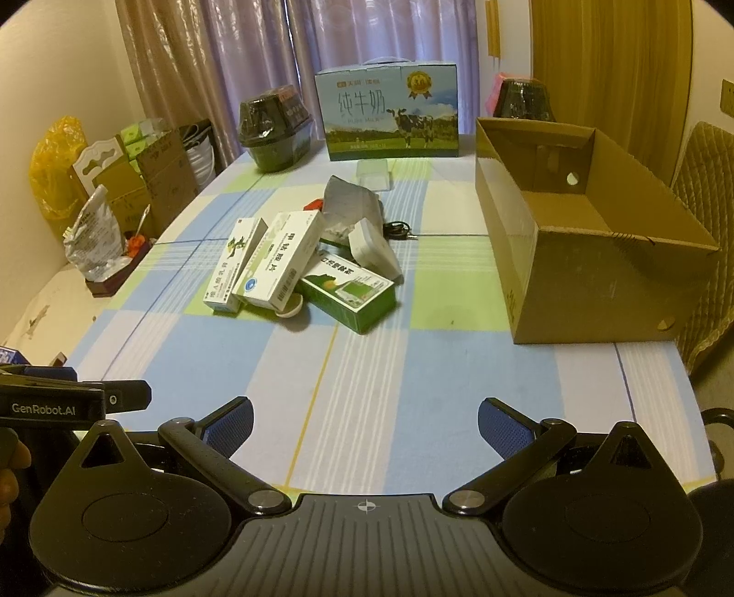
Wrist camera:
Input: If I'm looking through this camera, how far away is the spot at 228,392?
A. 31.3cm
B. 45.7cm
Output: A. 31.3cm
Input: what is distance of the spot at 162,499 to the camera
A. 9.9cm
B. 19.6cm
C. 2.5cm
D. 5.0cm
Output: D. 5.0cm
Input: Say how much deeper the spot at 508,57 sits than the spot at 451,359.
A. 63.1cm
B. 41.3cm
Output: B. 41.3cm
Input: Check whether the distance from the camera to the spot at 381,81 exceeds 26cm.
A. Yes
B. No
Output: A. Yes
